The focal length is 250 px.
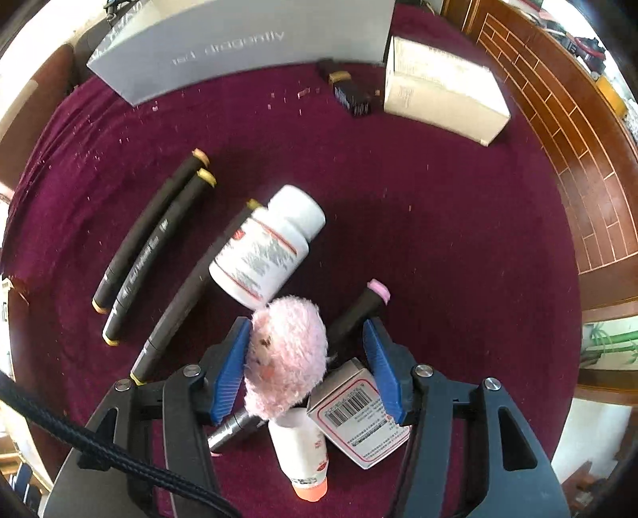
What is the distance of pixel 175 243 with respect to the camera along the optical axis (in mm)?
149

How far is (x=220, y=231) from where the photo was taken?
0.483 ft

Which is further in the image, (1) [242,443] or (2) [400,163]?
(2) [400,163]

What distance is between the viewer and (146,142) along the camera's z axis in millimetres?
173

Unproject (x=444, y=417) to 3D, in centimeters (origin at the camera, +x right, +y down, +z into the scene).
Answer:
(3.8, 4.3, 5.2)

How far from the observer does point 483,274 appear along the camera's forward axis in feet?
0.423

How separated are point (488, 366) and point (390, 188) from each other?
0.436 ft

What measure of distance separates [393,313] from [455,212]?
7.9cm

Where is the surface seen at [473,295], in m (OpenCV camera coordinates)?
(0.102, 0.018, 0.127)

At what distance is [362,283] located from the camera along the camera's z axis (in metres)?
0.135

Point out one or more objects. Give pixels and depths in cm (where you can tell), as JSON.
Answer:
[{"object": "white bottle", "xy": [267, 247], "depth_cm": 11.0}, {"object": "pink-capped marker", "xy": [359, 311], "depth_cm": 11.8}, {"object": "pink fluffy ball", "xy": [287, 358], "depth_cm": 9.7}, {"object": "cream box", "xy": [443, 92], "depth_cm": 13.1}, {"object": "long grey box", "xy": [239, 40]}, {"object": "barcoded small box", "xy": [359, 418], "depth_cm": 9.5}]

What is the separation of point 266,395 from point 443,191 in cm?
15.9

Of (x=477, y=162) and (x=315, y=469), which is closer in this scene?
(x=315, y=469)

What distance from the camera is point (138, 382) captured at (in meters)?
0.119

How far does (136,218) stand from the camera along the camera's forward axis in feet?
0.512

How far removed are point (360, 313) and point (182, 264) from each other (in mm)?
114

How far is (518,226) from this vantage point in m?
0.132

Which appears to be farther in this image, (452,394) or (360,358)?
(360,358)
